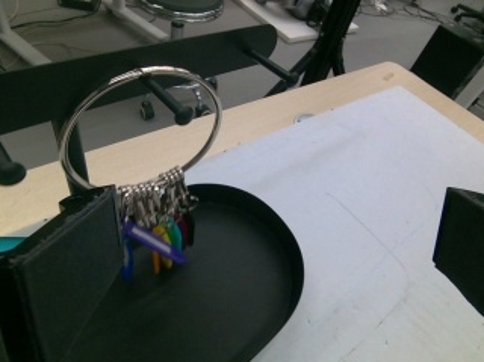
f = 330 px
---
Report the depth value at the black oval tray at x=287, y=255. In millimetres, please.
308 millimeters
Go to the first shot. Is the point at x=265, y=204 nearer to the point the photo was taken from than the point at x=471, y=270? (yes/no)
no
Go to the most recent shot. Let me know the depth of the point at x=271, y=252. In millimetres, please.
313 millimeters
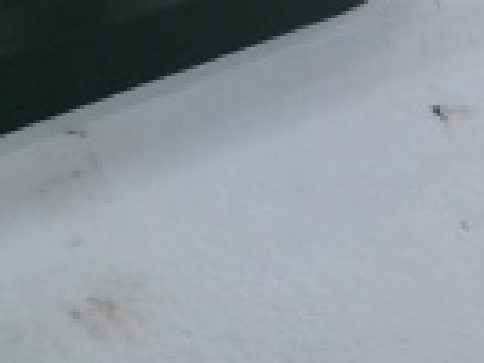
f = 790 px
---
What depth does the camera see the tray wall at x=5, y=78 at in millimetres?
195 millimeters
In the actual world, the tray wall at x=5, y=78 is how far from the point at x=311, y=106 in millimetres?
91 millimeters
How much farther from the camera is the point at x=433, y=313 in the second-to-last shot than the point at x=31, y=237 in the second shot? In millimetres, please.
114 millimeters
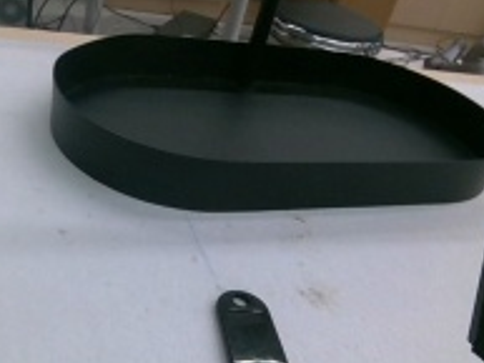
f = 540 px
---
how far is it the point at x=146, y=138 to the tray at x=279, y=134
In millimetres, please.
93 millimeters
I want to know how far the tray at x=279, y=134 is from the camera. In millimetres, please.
356 millimeters
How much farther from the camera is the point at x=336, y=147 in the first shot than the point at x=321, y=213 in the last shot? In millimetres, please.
152 millimeters
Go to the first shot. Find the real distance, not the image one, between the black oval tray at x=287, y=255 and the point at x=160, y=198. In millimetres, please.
151 millimeters
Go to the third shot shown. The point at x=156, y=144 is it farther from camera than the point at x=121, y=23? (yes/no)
no
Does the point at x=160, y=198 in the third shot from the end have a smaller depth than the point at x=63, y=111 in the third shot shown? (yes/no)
yes
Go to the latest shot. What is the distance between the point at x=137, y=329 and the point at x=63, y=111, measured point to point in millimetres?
124 millimeters
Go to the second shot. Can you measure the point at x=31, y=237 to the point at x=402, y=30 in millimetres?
148 millimeters
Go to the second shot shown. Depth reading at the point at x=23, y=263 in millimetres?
189 millimeters
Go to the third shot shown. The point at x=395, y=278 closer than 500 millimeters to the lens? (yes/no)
yes
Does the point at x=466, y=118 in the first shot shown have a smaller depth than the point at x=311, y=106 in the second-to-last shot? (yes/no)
no
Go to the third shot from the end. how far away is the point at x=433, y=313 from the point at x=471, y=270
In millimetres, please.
278 millimeters
